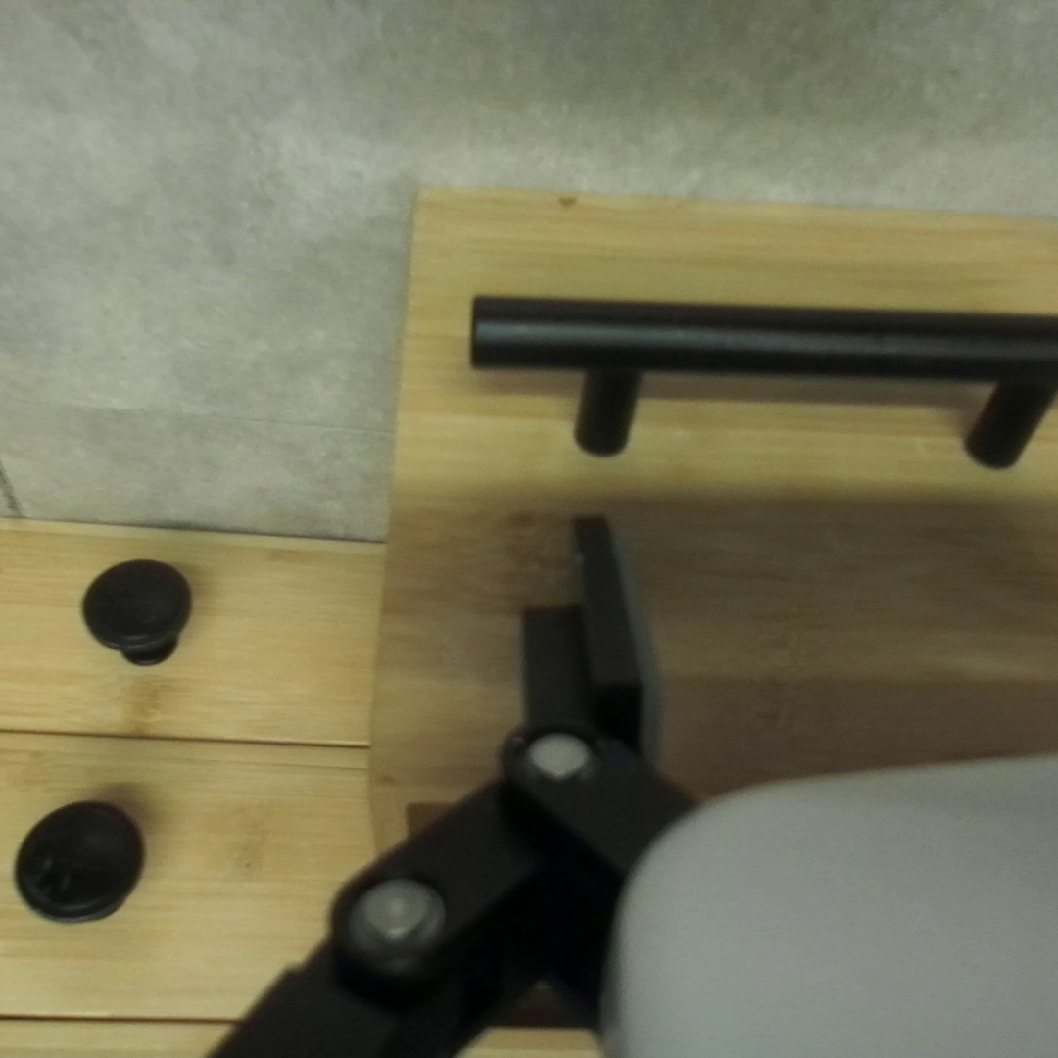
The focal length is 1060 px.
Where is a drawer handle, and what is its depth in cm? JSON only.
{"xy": [134, 607], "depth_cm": 32.3}
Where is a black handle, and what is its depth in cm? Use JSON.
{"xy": [611, 339], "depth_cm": 18.3}
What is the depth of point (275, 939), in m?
0.289
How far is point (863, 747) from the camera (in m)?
0.167
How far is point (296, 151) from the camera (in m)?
0.238
